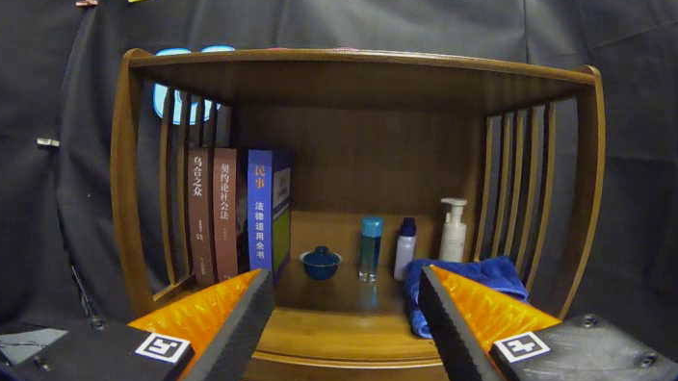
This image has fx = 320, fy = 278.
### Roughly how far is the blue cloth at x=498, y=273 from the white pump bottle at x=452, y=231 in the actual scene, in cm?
roughly 14.5 cm

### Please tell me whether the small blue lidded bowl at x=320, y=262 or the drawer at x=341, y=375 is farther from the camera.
the small blue lidded bowl

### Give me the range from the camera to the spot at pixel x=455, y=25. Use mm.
roughly 838 mm

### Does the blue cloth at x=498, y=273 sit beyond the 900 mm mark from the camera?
no

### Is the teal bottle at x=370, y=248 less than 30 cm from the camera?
no

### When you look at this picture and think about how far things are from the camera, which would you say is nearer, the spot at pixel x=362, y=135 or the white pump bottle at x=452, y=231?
the white pump bottle at x=452, y=231

